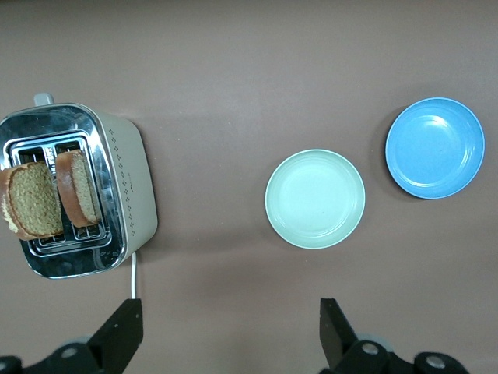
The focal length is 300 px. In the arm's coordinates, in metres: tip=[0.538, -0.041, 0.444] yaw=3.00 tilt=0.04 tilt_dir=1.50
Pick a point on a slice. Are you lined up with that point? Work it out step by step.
Slice: pixel (29, 199)
Spot straight below the gripper: (246, 191)
Error right in the image ≈ -0.288 m
Error up in the image ≈ 0.025 m (measured in the arm's xy plane; from this camera angle, the point appears below the landing spot)
Image right, in the arm's axes = (cos(yaw), sin(yaw)) = (cos(3.00), sin(3.00)) = (-0.990, 0.141)
Image up, in the arm's axes = (-sin(yaw), cos(yaw)) = (-0.141, -0.990)
Move = error right · image right + error up · image up = -0.288 · (-0.990, 0.141) + 0.025 · (-0.141, -0.990) = (0.282, -0.065) m
New position = tip + move = (0.538, -0.041) + (0.282, -0.065) = (0.820, -0.106) m
Length of the move = √(0.282² + (-0.065)²) = 0.289 m
Lined up (within 0.02 m)? 0.289 ≥ 0.02, so no
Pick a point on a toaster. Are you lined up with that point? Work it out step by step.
Toaster: pixel (42, 132)
Spot straight below the gripper: (246, 191)
Error right in the image ≈ -0.276 m
Error up in the image ≈ 0.114 m
Image right, in the arm's axes = (cos(yaw), sin(yaw)) = (cos(3.00), sin(3.00)) = (-0.990, 0.141)
Image up, in the arm's axes = (-sin(yaw), cos(yaw)) = (-0.141, -0.990)
Move = error right · image right + error up · image up = -0.276 · (-0.990, 0.141) + 0.114 · (-0.141, -0.990) = (0.257, -0.152) m
New position = tip + move = (0.538, -0.041) + (0.257, -0.152) = (0.795, -0.193) m
Length of the move = √(0.257² + (-0.152)²) = 0.299 m
Lined up (within 0.02 m)? 0.299 ≥ 0.02, so no
